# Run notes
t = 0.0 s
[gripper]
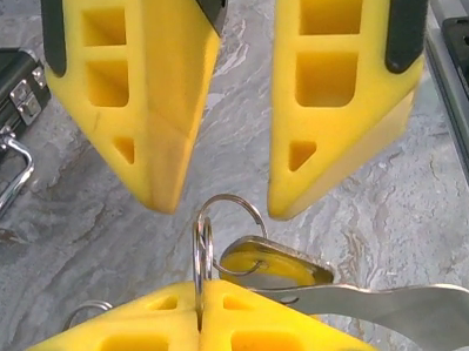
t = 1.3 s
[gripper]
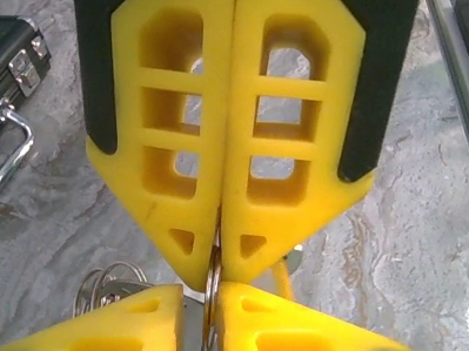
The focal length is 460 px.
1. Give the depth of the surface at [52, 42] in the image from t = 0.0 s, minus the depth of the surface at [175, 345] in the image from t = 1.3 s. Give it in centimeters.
2.7 cm
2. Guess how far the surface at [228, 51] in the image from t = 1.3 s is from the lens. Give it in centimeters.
about 7.2 cm
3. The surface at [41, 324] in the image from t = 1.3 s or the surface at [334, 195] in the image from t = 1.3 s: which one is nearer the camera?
the surface at [334, 195] in the image from t = 1.3 s
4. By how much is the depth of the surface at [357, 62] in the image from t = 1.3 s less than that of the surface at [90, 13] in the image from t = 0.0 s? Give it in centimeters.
2.2 cm
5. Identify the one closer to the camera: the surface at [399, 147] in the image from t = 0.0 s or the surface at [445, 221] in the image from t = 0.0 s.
the surface at [445, 221] in the image from t = 0.0 s
